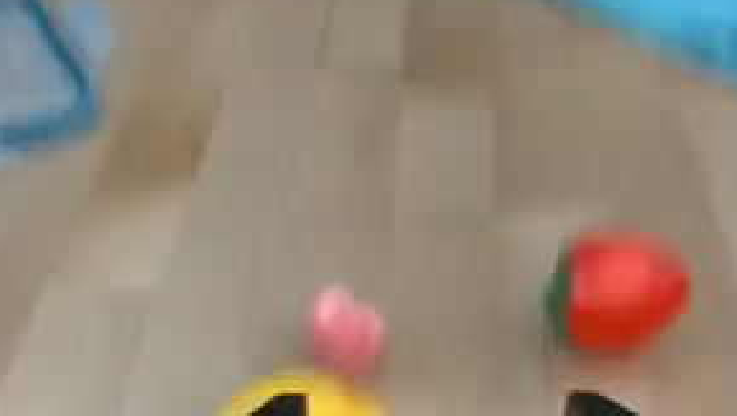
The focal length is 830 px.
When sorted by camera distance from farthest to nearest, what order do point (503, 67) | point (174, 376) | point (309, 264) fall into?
point (503, 67), point (309, 264), point (174, 376)

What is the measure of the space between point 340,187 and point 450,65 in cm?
12.1

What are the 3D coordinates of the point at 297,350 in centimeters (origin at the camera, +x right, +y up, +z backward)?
(-2.7, -5.4, -30.6)

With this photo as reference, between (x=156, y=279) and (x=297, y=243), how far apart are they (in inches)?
2.36

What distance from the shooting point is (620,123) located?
0.418m

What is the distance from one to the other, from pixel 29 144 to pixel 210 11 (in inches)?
5.99

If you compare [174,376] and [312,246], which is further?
[312,246]

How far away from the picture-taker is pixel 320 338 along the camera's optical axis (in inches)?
11.33

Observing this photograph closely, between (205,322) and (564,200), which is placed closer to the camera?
(205,322)

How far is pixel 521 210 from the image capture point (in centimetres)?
36.8

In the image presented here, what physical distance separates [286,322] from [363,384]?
0.042m

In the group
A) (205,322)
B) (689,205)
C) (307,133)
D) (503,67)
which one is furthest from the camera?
(503,67)

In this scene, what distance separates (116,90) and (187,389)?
0.211 m

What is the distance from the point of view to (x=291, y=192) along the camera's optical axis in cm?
37.8

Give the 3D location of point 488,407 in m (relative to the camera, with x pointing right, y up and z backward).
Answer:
(0.042, -0.070, -0.286)

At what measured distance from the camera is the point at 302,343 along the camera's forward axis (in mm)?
308

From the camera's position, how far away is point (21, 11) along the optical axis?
1.636 ft

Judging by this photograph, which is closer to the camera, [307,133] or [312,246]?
[312,246]

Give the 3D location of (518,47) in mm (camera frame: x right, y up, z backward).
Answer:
(84, 89, -476)

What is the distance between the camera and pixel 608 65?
0.461 metres

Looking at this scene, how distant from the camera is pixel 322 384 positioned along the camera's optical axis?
24.7 cm

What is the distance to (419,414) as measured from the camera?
0.928 feet
